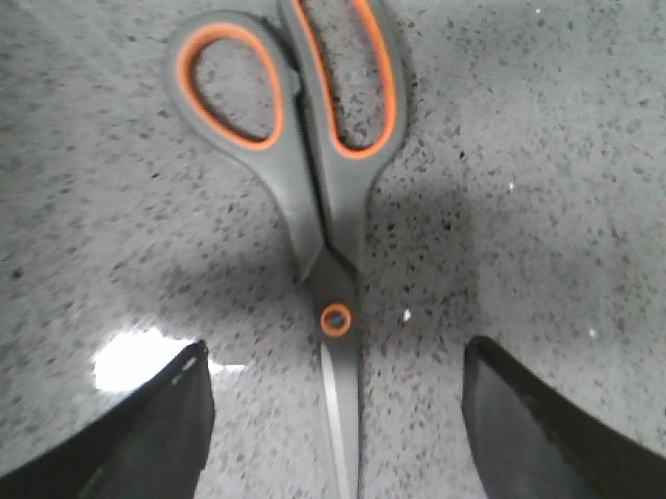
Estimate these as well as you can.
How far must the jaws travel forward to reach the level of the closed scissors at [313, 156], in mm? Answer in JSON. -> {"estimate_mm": 76}
